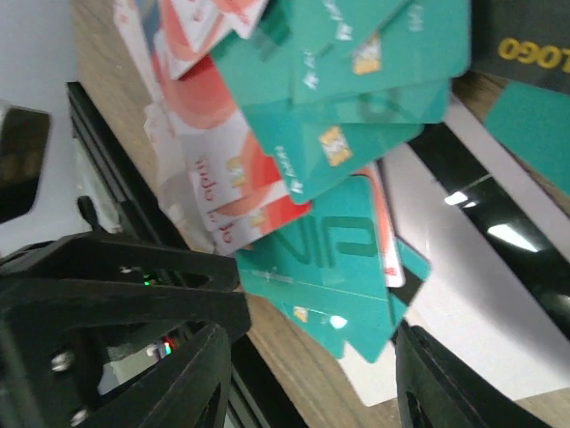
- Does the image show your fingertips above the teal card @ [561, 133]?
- No.
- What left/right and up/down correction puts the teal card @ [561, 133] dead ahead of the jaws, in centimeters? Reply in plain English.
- The planar move that aligns the end effector with the teal card @ [561, 133] is 5.0 cm right and 5.4 cm up.
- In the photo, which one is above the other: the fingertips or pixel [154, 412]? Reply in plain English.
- In the photo, the fingertips are above pixel [154, 412].
